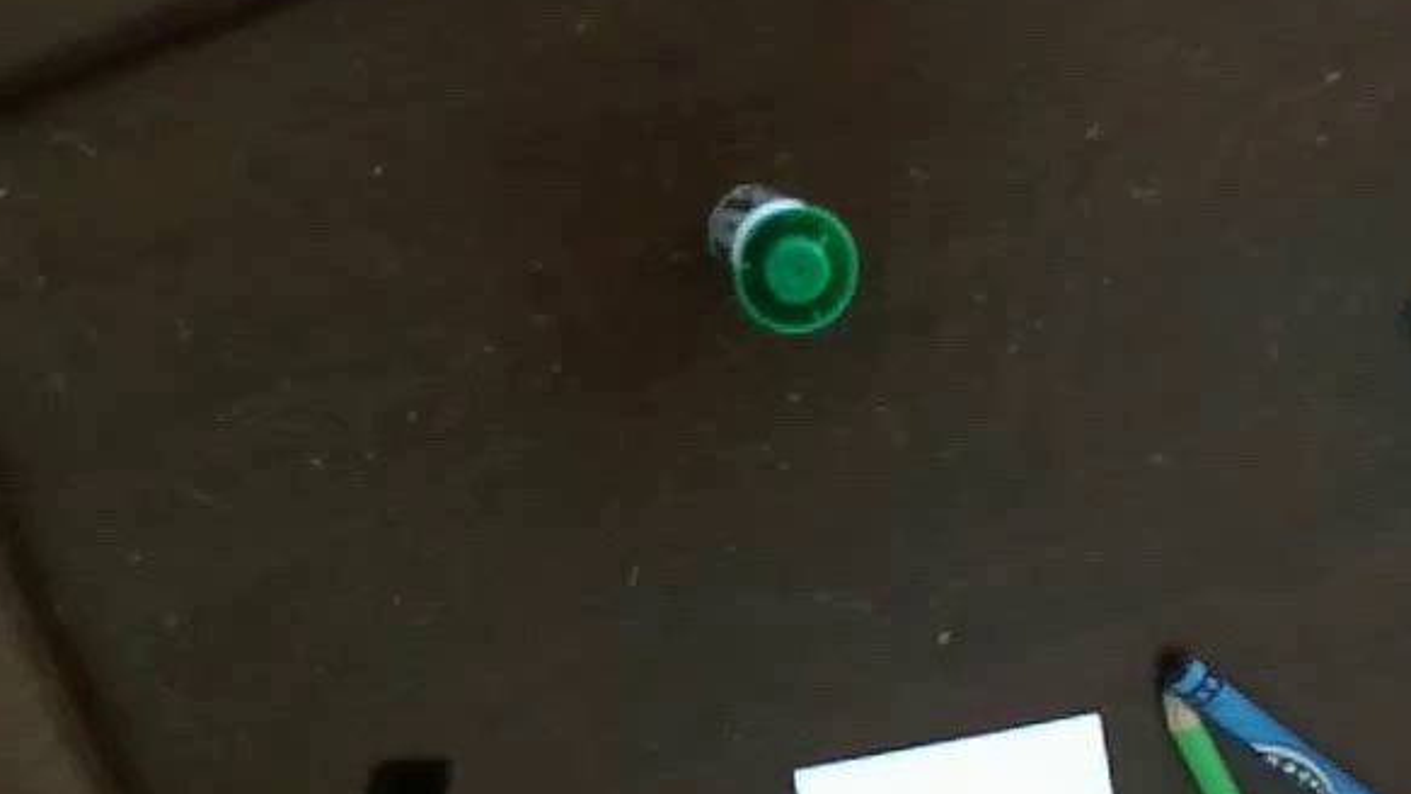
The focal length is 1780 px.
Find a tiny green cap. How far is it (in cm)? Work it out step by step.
Pixel: (802, 257)
Opposite edges: (796, 202), (796, 335)
Apparent span = 335 − 202 = 133 px
Actual span ≈ 2.0 cm
Distance = focal length × actual span ÷ apparent span = 1780 × 2.0 ÷ 133 = 26.8 cm
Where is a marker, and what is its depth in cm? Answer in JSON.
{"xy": [1177, 717], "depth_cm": 39.8}
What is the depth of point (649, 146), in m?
0.372
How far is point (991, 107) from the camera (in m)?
0.368
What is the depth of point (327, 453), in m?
0.391
